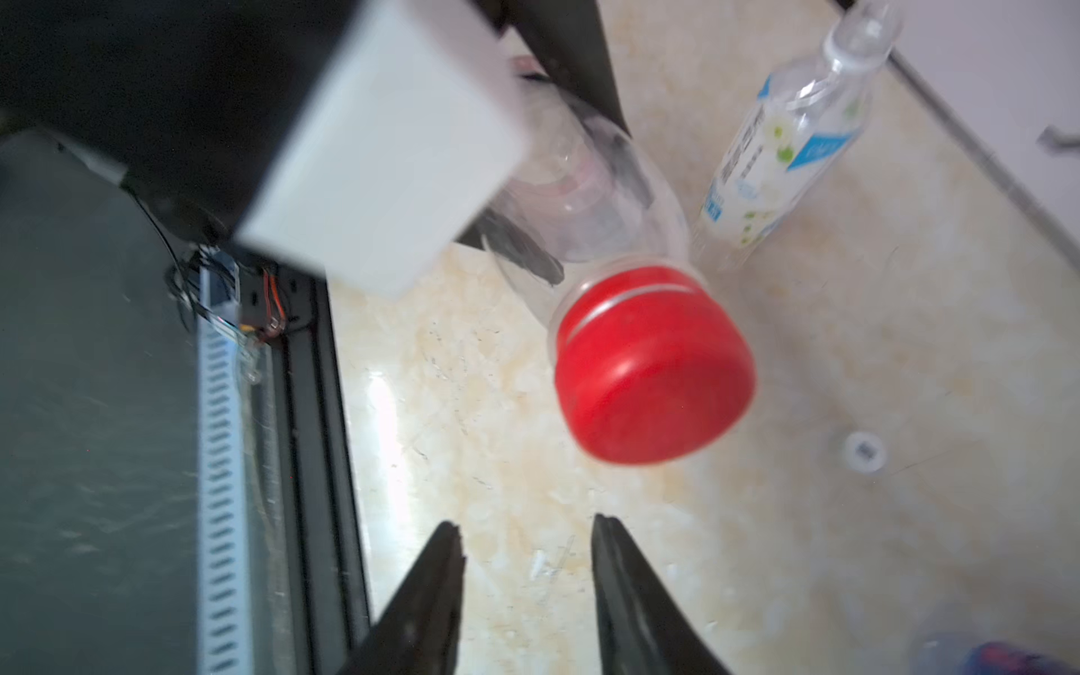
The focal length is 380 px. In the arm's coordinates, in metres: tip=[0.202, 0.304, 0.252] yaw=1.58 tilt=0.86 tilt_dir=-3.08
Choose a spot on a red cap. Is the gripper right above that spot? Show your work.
Red cap: pixel (654, 364)
Where the gripper would land: (547, 509)
Gap right in the picture ≈ 0.021 m
Gap up in the picture ≈ 0.027 m
Picture right, in the arm's axes = (cos(yaw), sin(yaw)) = (cos(1.58), sin(1.58)) = (-0.009, 1.000)
Picture up, in the arm's axes = (-sin(yaw), cos(yaw)) = (-1.000, -0.009)
Move = gap right · picture right + gap up · picture up = 0.021 · (-0.009, 1.000) + 0.027 · (-1.000, -0.009) = (-0.027, 0.021) m
Goal = tip + move = (0.202, 0.304) + (-0.027, 0.021) = (0.175, 0.325) m
Distance to move = √((-0.027)² + 0.021²) = 0.034 m
Lined up (within 0.02 m)? 0.034 ≥ 0.02, so no
